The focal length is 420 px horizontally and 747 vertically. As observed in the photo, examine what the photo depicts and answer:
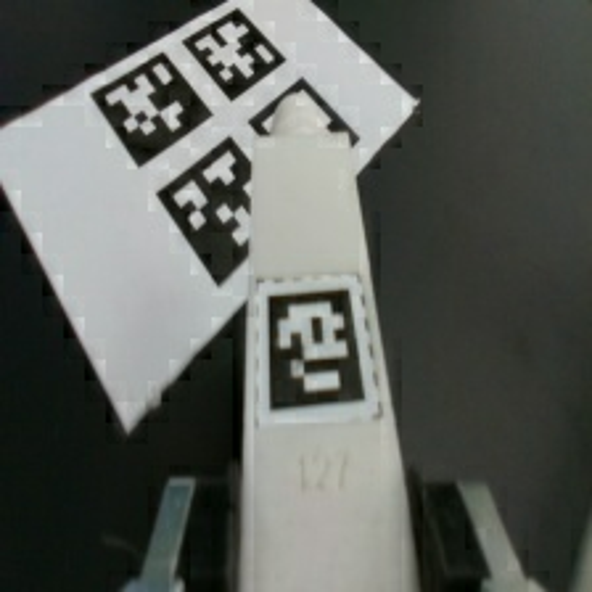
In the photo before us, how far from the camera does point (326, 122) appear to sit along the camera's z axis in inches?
9.78

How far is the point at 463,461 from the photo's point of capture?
16.7 cm

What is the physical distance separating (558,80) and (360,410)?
304mm

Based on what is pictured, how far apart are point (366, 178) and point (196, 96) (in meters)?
0.101

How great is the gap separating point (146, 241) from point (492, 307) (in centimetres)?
16.5

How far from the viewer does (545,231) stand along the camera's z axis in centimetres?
23.4

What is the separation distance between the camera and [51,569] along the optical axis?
0.434ft

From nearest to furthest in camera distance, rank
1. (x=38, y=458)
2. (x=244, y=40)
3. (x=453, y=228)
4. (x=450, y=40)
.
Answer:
(x=38, y=458) → (x=453, y=228) → (x=244, y=40) → (x=450, y=40)

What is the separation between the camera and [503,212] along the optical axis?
235mm

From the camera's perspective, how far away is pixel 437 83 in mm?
284

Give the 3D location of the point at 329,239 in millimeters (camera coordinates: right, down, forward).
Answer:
(8, -8, 110)

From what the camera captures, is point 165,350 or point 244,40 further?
point 244,40

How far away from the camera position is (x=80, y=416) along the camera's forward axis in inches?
6.05

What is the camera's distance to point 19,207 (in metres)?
0.190

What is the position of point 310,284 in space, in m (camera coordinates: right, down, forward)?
(0.003, -0.001, 0.103)

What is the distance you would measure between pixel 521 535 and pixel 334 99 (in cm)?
16.9

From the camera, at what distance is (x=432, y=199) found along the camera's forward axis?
23.2cm

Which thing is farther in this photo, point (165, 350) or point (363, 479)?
point (165, 350)

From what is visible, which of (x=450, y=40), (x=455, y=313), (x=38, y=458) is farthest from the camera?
(x=450, y=40)

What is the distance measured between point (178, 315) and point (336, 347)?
10.1 cm

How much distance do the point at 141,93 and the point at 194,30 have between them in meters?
0.052

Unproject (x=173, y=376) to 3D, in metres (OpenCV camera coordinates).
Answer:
(-0.050, 0.019, 0.164)

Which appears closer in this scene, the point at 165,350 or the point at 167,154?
the point at 165,350
